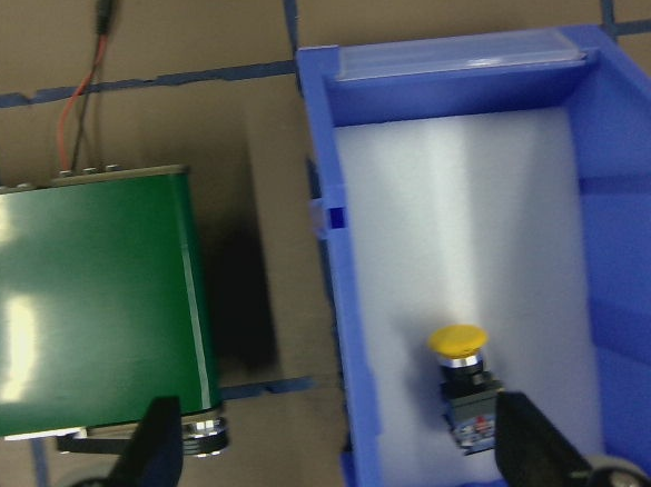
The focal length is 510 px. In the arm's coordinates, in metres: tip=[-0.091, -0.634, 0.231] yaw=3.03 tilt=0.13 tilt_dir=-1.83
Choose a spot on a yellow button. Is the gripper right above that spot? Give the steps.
Yellow button: pixel (456, 341)
Where the gripper would land: (309, 308)
Gap right in the image: about 0.098 m
Gap up in the image: about -0.018 m
Image right, in the arm's axes = (cos(yaw), sin(yaw)) = (cos(3.03), sin(3.03)) = (-0.994, 0.111)
Image up, in the arm's axes = (-sin(yaw), cos(yaw)) = (-0.111, -0.994)
Move = gap right * image right + gap up * image up = 0.098 * (-0.994, 0.111) + (-0.018) * (-0.111, -0.994) = (-0.095, 0.029) m
New position = tip + move = (-0.091, -0.634) + (-0.095, 0.029) = (-0.186, -0.605) m
Length of the move = sqrt((-0.095)^2 + 0.029^2) = 0.099 m
Lined up (within 0.02 m)? 0.099 >= 0.02, so no
